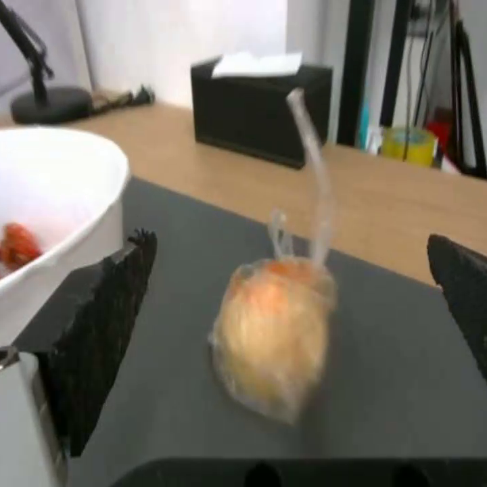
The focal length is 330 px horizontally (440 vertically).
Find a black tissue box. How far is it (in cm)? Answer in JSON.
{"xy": [259, 107], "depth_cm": 48.6}
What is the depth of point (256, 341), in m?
0.212
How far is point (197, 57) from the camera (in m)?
0.666
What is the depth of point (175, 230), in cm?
36.7
